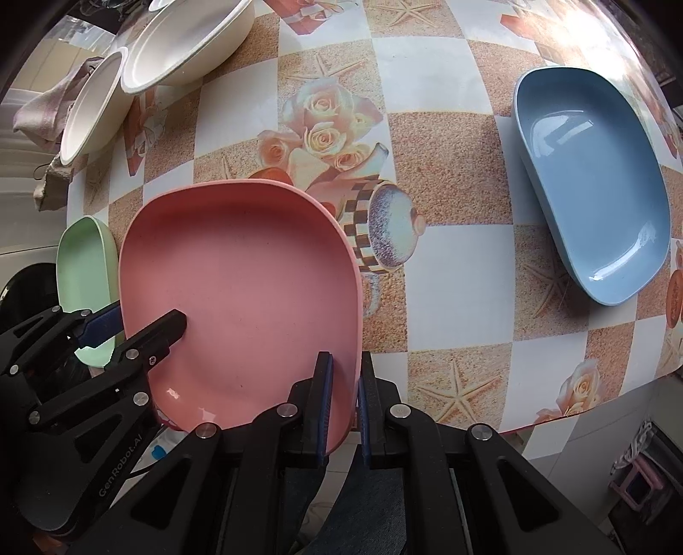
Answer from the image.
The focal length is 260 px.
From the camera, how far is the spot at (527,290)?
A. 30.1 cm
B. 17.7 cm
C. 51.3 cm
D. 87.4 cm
B
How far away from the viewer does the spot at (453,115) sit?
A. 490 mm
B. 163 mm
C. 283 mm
B
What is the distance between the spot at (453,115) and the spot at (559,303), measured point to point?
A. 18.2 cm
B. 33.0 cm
A
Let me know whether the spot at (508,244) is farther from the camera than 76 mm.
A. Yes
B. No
A
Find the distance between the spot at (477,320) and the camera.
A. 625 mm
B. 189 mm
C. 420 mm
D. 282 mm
B
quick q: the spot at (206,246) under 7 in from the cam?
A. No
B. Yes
B
